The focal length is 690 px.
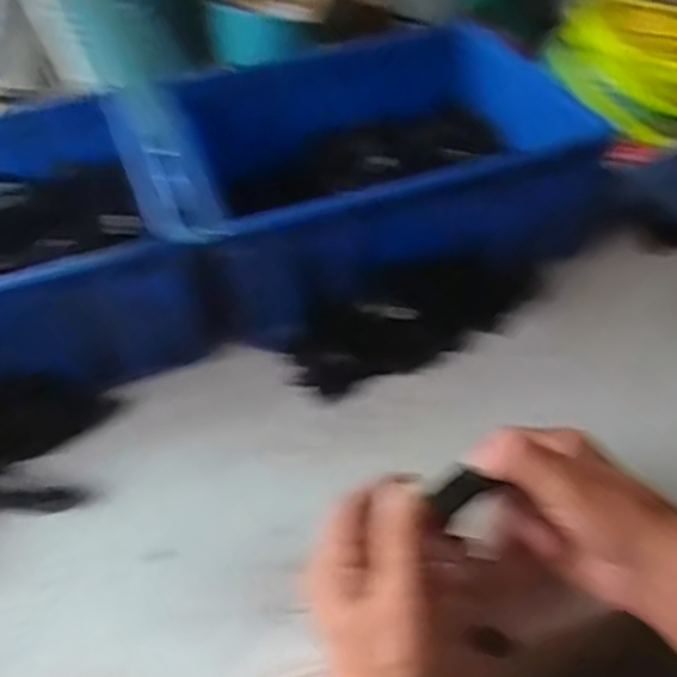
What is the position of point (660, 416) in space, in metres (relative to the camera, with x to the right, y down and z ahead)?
(0.235, 0.057, 0.502)

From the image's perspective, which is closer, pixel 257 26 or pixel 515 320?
pixel 515 320

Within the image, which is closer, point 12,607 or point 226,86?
point 12,607

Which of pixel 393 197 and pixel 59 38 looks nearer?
pixel 393 197

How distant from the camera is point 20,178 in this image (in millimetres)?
632

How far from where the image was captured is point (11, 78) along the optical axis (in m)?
1.683

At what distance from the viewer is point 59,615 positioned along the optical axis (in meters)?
0.419

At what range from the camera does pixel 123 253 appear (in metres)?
0.476

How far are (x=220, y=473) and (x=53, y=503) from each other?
0.366 feet

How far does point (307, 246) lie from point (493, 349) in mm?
180

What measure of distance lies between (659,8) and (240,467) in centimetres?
185.6

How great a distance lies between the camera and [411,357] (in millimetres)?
558

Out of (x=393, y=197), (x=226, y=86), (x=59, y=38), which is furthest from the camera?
(x=59, y=38)

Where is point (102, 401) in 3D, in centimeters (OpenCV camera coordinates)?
(-18.0, 4.8, 52.6)

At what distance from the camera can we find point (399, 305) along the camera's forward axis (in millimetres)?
554

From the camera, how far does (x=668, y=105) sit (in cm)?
199.2

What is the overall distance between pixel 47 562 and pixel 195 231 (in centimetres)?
23.9

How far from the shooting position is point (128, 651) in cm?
40.8

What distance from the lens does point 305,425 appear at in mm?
515

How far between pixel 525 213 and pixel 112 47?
124.7 centimetres

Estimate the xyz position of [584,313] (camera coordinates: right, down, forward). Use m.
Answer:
(0.211, -0.022, 0.591)

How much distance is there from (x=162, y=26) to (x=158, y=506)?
1317 mm

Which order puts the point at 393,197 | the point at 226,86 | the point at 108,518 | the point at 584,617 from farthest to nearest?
the point at 226,86, the point at 393,197, the point at 108,518, the point at 584,617
